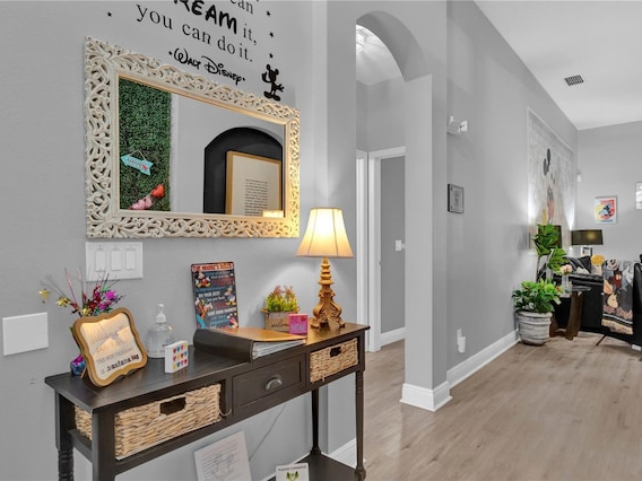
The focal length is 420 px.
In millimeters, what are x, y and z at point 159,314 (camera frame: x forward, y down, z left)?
(1429, 252, 547)

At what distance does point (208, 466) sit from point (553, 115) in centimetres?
702

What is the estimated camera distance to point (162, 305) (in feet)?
4.74

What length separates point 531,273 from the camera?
5.39 metres

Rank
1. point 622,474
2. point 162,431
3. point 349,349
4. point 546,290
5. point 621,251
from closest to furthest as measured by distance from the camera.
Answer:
1. point 162,431
2. point 349,349
3. point 622,474
4. point 546,290
5. point 621,251

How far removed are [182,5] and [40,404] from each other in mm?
1450

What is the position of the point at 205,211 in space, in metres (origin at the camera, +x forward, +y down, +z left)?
(1.65, -0.11, 0.46)

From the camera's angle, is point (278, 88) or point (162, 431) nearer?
point (162, 431)

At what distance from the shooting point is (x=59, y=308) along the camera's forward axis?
4.21 ft

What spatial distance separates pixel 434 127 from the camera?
3.04 m

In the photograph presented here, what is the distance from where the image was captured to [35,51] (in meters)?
1.23

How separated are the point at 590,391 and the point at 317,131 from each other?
3078 mm

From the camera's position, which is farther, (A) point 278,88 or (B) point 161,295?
(A) point 278,88

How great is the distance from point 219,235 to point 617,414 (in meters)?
3.01

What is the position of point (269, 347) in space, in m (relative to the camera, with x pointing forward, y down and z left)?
(1.44, 0.37, 0.18)

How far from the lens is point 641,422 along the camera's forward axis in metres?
2.75

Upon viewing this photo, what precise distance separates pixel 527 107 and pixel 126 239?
533 cm

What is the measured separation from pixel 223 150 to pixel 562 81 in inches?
231

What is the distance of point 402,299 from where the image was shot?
5.12 m

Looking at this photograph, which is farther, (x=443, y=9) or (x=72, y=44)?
(x=443, y=9)

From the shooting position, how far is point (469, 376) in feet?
12.0

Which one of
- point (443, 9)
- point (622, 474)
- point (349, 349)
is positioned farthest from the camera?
point (443, 9)

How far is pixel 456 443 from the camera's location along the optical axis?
8.22ft
